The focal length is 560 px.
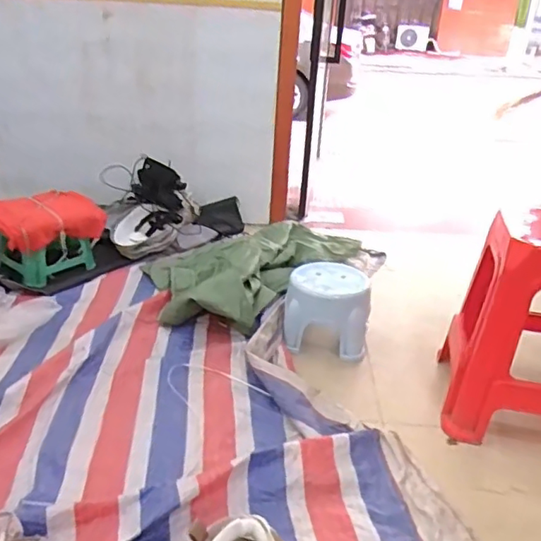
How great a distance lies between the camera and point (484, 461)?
4.188ft

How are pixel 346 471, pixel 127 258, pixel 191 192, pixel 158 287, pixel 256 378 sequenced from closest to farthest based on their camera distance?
pixel 346 471 → pixel 256 378 → pixel 158 287 → pixel 127 258 → pixel 191 192

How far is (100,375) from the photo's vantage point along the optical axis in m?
1.55

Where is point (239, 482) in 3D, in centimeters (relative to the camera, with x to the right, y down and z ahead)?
(-6.4, 43.4, 113.4)

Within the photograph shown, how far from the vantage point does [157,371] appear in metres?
1.53

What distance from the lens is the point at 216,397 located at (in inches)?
57.22

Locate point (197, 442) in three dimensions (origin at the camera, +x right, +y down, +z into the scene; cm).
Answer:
(-16.9, 39.8, 128.6)

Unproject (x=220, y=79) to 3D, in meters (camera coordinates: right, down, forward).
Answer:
(-0.221, -0.837, 2.431)

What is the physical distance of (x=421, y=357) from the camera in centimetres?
168.7

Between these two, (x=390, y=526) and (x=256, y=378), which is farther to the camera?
(x=256, y=378)

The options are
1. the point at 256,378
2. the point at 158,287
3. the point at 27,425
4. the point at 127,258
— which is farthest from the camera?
the point at 127,258

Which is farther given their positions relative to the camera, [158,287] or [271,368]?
[158,287]

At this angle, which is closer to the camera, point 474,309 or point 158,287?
point 474,309

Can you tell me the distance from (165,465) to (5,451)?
1.242 ft

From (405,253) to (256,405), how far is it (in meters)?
1.29

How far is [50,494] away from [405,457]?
765 millimetres

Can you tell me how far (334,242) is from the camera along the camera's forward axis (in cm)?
239.0

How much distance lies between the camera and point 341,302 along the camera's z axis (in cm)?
163.0

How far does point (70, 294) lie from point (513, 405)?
5.116 ft

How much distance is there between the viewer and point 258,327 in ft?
5.60

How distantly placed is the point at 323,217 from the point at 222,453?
5.712 ft

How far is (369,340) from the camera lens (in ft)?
5.75

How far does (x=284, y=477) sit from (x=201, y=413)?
310 mm
